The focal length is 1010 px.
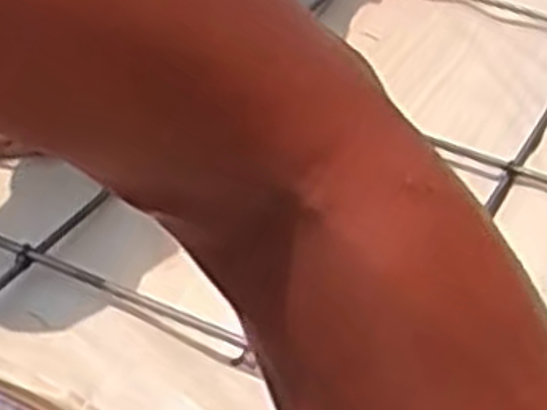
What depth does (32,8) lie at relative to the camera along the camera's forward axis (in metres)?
0.204

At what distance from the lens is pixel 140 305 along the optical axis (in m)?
0.662

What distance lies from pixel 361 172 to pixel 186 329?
428mm

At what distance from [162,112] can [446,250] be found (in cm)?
7.6

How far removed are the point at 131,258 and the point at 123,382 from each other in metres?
0.093

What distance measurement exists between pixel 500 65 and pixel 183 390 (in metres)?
0.388

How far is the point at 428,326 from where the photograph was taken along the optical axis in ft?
0.810

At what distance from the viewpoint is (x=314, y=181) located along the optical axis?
243 millimetres

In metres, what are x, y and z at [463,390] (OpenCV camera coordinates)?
(0.047, 0.046, 0.251)

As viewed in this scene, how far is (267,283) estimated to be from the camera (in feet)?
0.874

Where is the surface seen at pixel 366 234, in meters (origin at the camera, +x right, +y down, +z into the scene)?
(0.023, 0.007, 0.246)

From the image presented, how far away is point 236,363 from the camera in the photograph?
0.650 metres

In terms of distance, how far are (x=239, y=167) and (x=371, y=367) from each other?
0.062 meters

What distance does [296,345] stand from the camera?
0.272 meters

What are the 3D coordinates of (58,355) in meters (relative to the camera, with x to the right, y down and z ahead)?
(-0.131, 0.091, 0.655)

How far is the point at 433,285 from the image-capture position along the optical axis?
0.246 meters

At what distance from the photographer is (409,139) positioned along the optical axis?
10.22 inches
